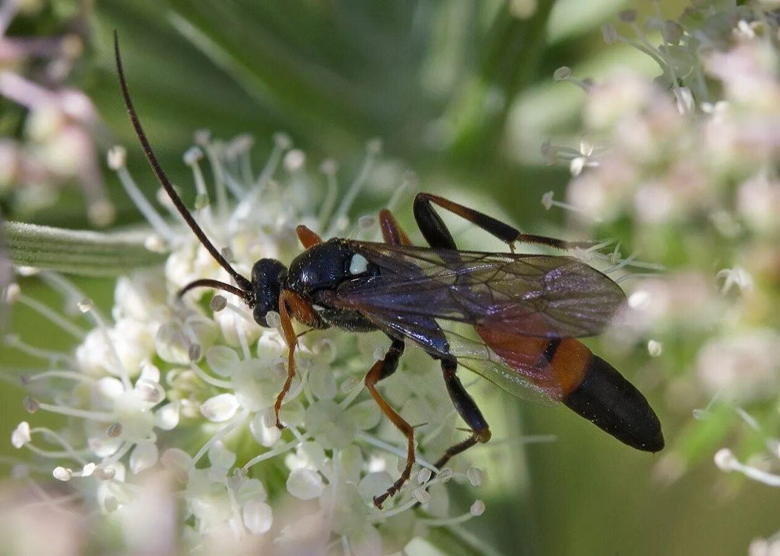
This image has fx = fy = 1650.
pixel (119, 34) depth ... 70 mm
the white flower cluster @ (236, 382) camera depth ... 57 mm
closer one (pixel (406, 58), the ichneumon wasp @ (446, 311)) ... the ichneumon wasp @ (446, 311)
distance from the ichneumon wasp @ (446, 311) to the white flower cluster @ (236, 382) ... 8 mm
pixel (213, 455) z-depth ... 57 mm
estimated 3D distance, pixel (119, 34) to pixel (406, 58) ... 13 mm
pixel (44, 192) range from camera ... 68 mm
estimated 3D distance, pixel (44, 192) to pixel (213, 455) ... 17 mm
